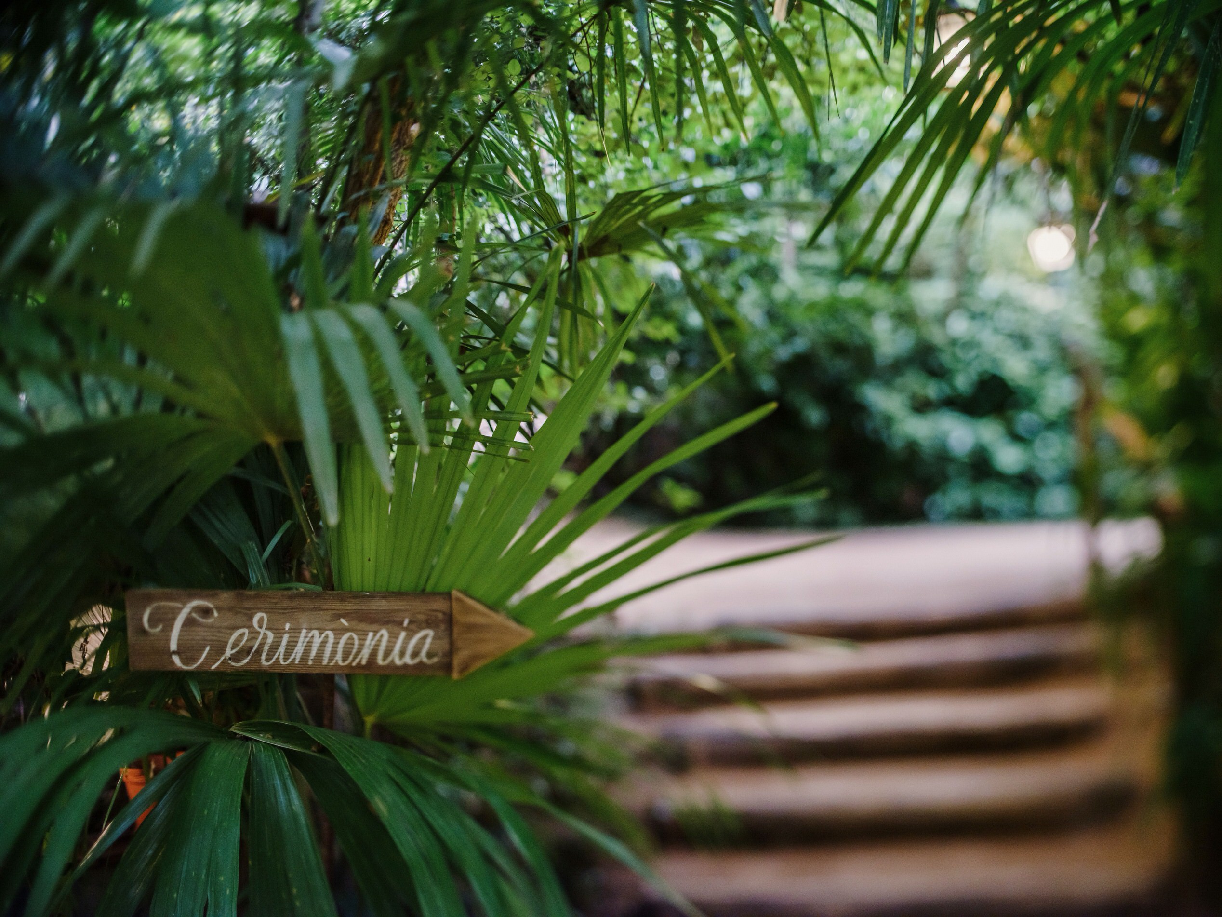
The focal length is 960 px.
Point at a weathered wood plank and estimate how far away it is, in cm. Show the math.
Location: (314, 633)
Edges: (127, 630), (530, 633)
Size in pixels = √((530 − 127)² + (633 − 630)²) = 403 px
Physical size ≈ 39.9 cm
Distance from the camera = focal length × physical size ÷ size in pixels = 960 × 39.9 ÷ 403 = 95.0 cm
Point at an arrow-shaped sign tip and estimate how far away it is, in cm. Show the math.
Location: (480, 633)
Edges: (451, 631), (529, 639)
Size in pixels = √((529 − 451)² + (639 − 631)²) = 78 px
Physical size ≈ 8.0 cm
Distance from the camera = focal length × physical size ÷ size in pixels = 960 × 8.0 ÷ 78 = 98.5 cm
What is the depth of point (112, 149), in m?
0.870
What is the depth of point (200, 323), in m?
0.815
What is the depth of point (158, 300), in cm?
80.0
